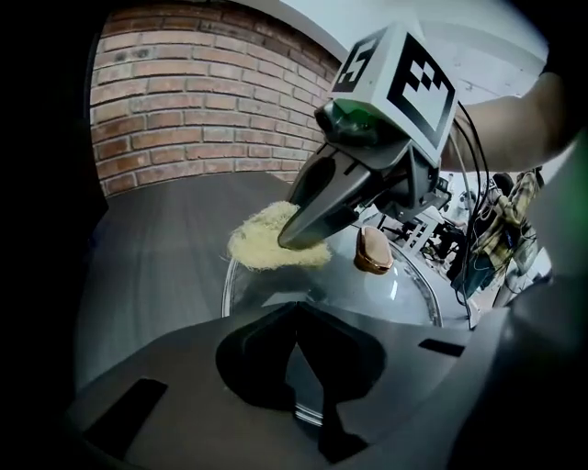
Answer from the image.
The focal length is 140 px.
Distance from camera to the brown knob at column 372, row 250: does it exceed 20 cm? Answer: No.
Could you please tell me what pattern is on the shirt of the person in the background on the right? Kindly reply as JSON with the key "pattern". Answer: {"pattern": "plaid"}
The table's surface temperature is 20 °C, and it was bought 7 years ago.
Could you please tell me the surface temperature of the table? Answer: The table's surface temperature is 20 °C.
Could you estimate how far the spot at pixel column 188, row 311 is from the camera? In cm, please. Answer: 10.7
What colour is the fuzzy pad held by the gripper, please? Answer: Pale yellow
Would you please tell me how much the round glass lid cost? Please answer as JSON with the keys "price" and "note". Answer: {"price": null, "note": "The price can't be told from the photo."}
